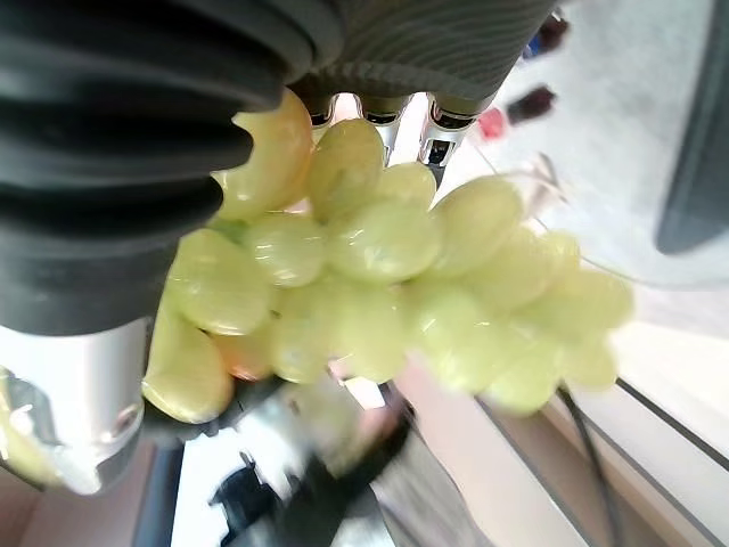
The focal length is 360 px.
<question>please estimate depth for the surface at (119, 434)
(in millimetres) A rough figure will do.</question>
<answer>~76 millimeters</answer>
<question>Find the distance between the surface at (51, 335) and the camera. (in millimetres) A rough figure will do.</question>
<answer>~53 millimeters</answer>
<question>how far apart the surface at (424, 251) and the surface at (181, 244)
(in millimetres) A rough figure will do.</question>
<answer>~63 millimeters</answer>
